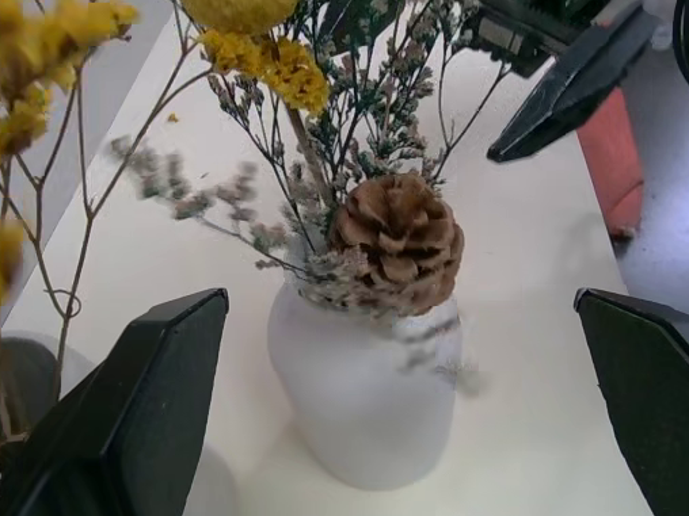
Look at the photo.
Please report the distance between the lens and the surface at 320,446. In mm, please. 261
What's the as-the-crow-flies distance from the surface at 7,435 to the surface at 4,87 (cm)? 10.3
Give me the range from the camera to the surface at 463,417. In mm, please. 279
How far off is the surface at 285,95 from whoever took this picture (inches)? 5.3
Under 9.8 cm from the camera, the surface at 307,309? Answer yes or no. no
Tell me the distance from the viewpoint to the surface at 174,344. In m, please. 0.077
